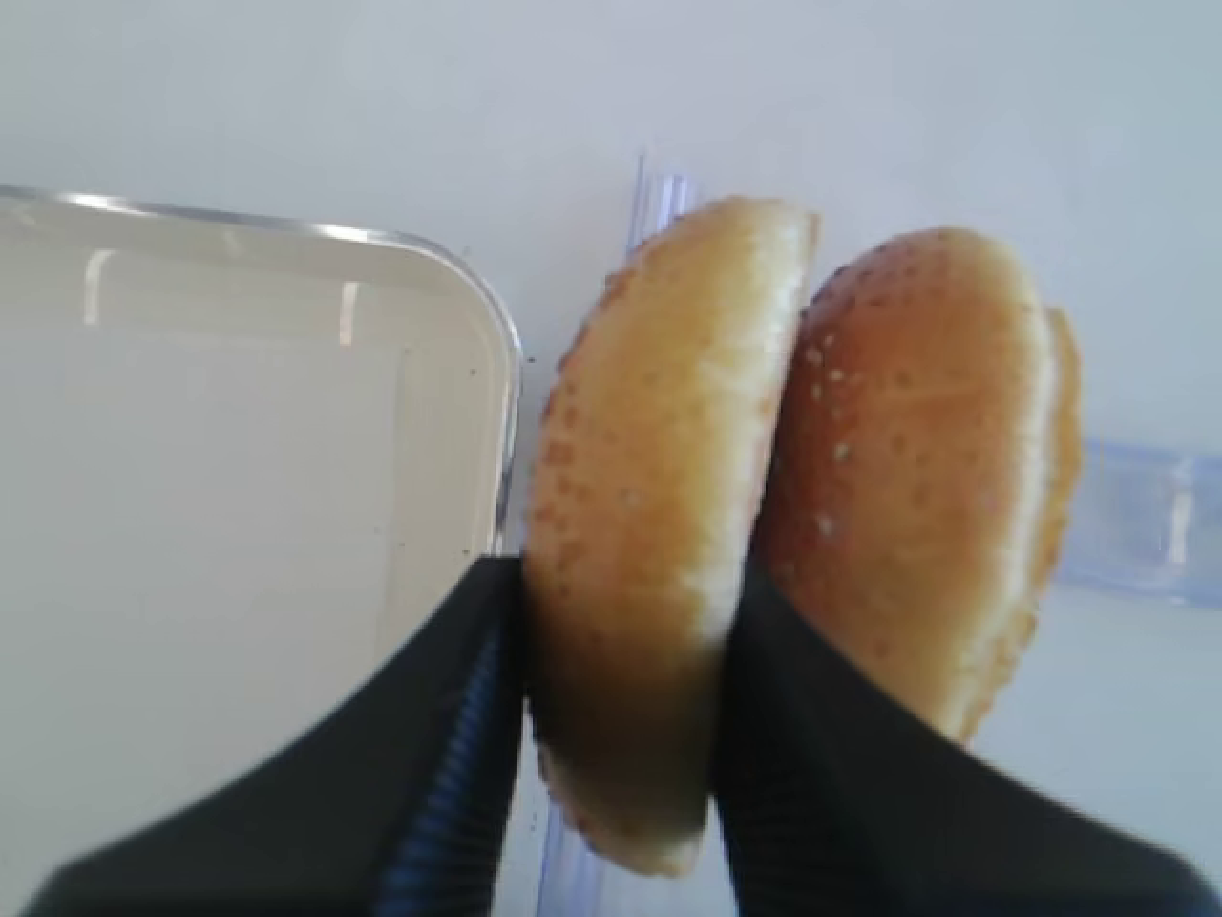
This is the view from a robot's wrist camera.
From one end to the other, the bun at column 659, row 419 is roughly 7.8 centimeters.
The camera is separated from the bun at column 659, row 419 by 9.7 centimeters.
